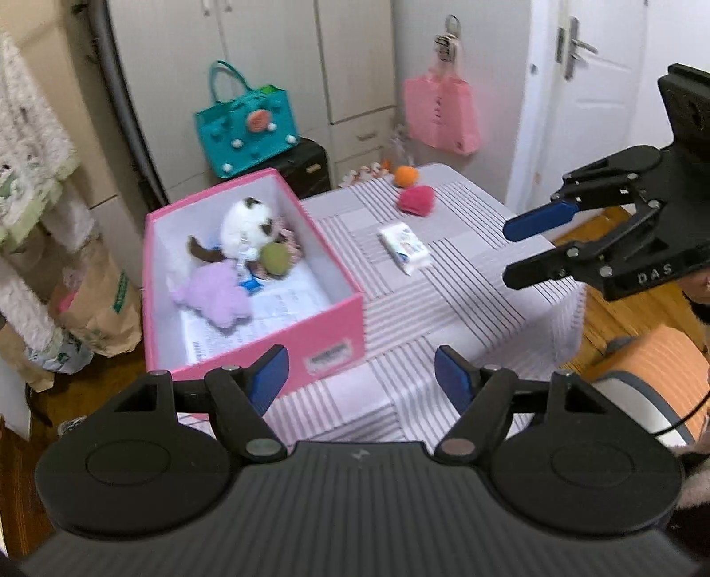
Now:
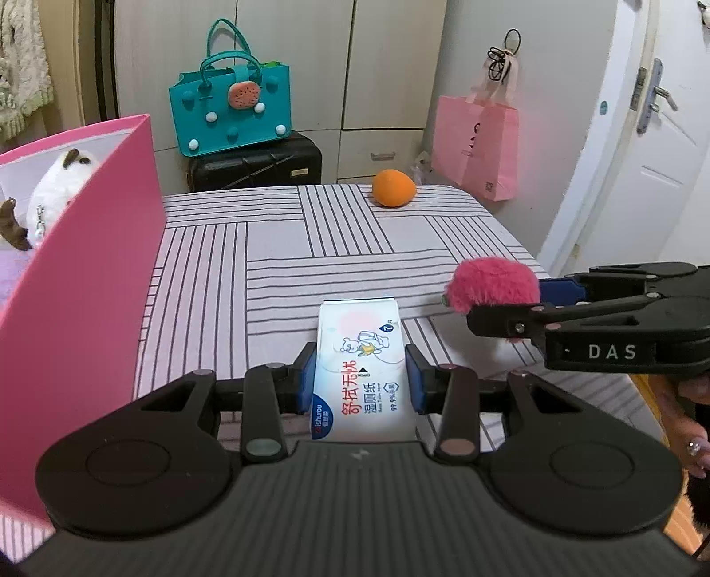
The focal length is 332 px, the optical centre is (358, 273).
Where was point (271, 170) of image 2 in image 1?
[293, 172]
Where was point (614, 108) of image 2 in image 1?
[542, 68]
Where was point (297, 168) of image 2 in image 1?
[310, 165]
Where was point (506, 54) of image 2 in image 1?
[449, 38]
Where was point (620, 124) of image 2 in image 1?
[549, 77]
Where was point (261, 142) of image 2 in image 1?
[278, 153]
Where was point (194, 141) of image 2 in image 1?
[226, 165]
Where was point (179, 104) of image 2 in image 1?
[209, 139]
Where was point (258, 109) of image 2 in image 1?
[270, 128]
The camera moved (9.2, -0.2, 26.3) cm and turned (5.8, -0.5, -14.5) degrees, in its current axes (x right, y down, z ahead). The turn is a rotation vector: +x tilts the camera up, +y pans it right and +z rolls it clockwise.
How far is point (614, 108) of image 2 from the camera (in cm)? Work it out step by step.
Match in image 1: (542, 68)
Lens distortion: too large to triangulate
Depth by eye ≈ 53.4 cm
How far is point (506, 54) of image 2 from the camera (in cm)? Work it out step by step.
Match in image 1: (449, 38)
Lens distortion: too large to triangulate
Depth by eye ≈ 69.5 cm
